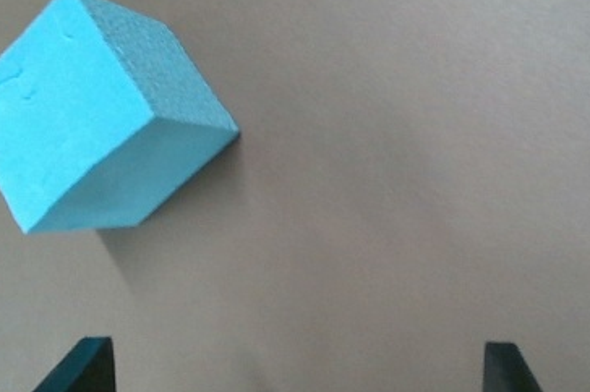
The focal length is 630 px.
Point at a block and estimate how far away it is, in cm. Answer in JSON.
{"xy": [94, 115], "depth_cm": 20.4}
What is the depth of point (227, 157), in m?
0.255
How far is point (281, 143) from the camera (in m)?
0.249
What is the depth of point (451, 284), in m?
0.224
